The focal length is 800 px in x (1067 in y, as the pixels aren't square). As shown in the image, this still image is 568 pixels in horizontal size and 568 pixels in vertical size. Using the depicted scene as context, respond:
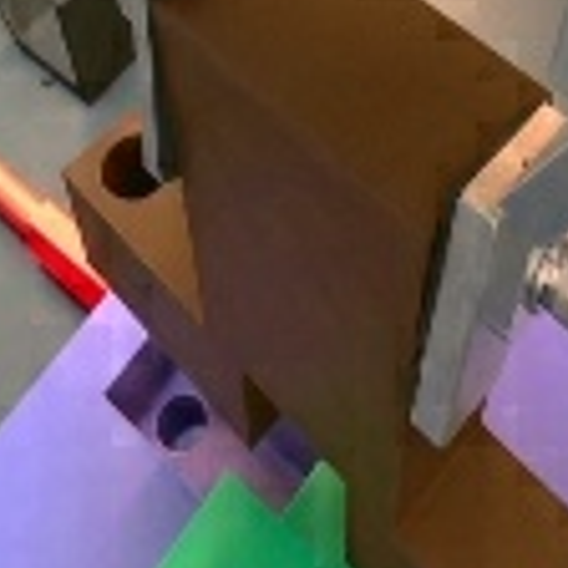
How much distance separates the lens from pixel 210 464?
281 mm

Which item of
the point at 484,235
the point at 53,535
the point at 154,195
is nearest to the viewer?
the point at 484,235

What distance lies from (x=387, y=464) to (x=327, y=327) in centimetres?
2.7

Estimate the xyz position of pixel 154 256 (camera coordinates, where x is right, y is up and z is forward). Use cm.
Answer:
(-3.6, 0.5, 22.0)

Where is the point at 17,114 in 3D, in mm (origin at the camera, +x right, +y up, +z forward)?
(-142, 67, 427)

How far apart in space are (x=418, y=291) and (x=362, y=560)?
0.287ft

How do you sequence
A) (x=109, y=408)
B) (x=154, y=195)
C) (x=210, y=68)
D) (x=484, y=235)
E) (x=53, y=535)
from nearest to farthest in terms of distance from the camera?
1. (x=484, y=235)
2. (x=210, y=68)
3. (x=154, y=195)
4. (x=53, y=535)
5. (x=109, y=408)

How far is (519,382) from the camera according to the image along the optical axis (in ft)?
0.861

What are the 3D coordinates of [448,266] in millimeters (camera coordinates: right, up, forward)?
(25, 2, 123)

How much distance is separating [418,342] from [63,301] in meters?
0.261

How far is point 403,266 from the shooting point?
0.413 ft

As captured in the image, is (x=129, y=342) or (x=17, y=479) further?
(x=129, y=342)

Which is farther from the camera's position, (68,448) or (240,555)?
(68,448)

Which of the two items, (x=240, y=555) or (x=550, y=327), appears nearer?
(x=240, y=555)

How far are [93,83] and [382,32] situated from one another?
0.305 meters

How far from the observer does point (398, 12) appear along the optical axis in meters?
0.143

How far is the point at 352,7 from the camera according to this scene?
145 mm

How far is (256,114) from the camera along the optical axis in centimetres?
13.9

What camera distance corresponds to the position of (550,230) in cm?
11.1

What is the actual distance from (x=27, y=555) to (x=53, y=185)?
0.612 feet

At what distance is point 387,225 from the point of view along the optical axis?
0.409ft

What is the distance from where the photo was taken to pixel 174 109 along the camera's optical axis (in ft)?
0.530

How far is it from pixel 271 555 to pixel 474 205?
9.6cm
